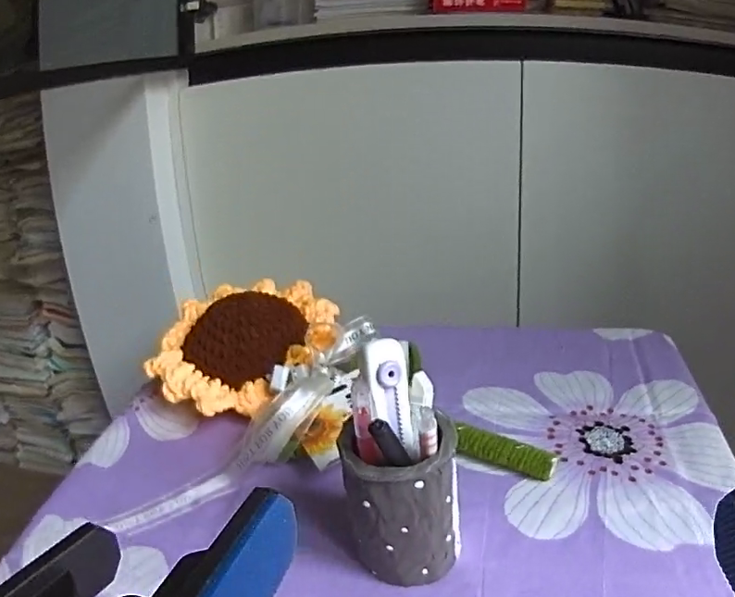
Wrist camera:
Input: What is the distance between the spot at pixel (226, 504) and the spot at pixel (605, 296), measured point to point, in metres? Return JSON.
Output: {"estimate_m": 0.632}
Input: distance camera the spot at pixel (599, 331)
Report lengths in metres. Return JSON.
Output: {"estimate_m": 0.610}
Input: Checking: how far is the spot at pixel (300, 454) from my camera right now, in metres? Return JSON.
Output: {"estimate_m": 0.455}
Input: So how far away from us is the spot at pixel (174, 230) in this picture, in metres? Return JSON.
Output: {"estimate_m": 0.867}
Input: For this image, determine the depth of the spot at pixel (605, 296). Report lengths in metres. Return JSON.
Output: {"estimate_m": 0.805}
